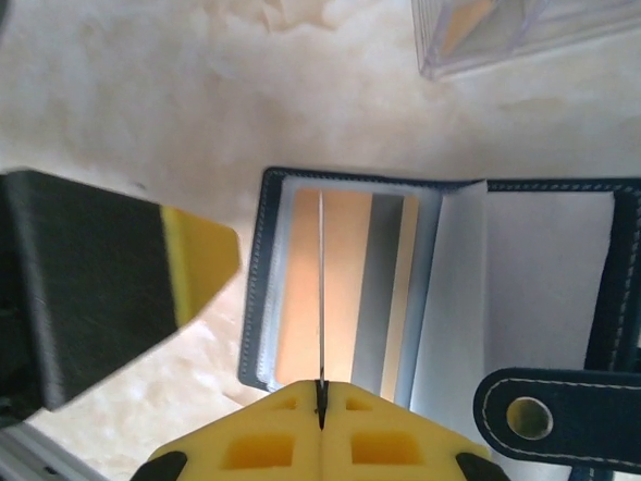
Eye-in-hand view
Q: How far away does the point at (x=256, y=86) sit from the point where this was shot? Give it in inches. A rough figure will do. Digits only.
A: 8
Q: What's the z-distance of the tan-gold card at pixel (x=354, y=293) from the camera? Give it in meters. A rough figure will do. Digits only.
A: 0.17
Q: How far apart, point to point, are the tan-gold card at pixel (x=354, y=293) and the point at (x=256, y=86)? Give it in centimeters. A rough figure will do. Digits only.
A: 11
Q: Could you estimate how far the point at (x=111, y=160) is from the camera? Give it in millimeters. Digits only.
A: 252
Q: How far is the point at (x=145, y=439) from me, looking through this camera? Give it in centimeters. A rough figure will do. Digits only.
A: 24
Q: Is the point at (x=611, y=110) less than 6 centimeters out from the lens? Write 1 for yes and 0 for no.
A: 0
